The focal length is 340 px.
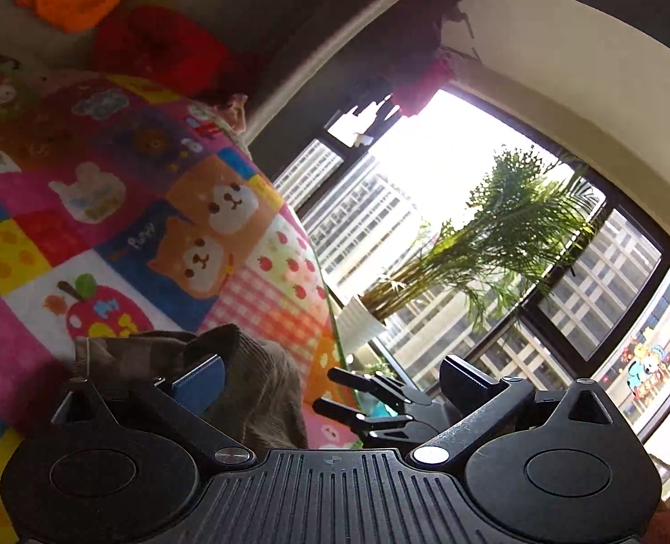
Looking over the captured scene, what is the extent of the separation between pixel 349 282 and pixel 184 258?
241.6 centimetres

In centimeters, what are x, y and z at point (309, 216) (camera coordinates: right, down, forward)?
(-24.9, -54.4, 326.7)

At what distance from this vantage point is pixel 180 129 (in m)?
0.63

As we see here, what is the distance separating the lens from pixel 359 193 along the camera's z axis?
3087 mm

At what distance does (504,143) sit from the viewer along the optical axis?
2.27 metres

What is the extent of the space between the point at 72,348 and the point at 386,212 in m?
2.81

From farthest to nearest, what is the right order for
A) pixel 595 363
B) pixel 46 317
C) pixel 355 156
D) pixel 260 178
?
pixel 355 156 → pixel 595 363 → pixel 260 178 → pixel 46 317

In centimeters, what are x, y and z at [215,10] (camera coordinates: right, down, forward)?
(-47.1, -104.8, 99.0)

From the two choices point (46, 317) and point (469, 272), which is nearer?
point (46, 317)

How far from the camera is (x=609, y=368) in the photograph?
1.53 m

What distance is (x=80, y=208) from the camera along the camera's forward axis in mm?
417

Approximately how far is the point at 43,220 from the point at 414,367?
98.31 inches

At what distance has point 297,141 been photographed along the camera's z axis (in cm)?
145.8

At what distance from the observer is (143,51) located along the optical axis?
29.13 inches

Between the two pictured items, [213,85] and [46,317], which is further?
[213,85]

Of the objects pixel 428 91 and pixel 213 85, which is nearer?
pixel 213 85

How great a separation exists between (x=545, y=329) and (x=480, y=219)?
2.714 feet

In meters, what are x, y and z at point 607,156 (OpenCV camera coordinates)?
(1.930, -0.826, 1.715)

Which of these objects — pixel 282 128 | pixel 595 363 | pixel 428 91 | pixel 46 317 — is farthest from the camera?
pixel 428 91

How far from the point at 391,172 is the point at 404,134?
378mm

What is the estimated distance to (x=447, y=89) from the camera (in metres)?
2.53

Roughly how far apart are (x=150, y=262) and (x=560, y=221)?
2.15m

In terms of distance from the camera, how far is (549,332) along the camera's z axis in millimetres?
1822
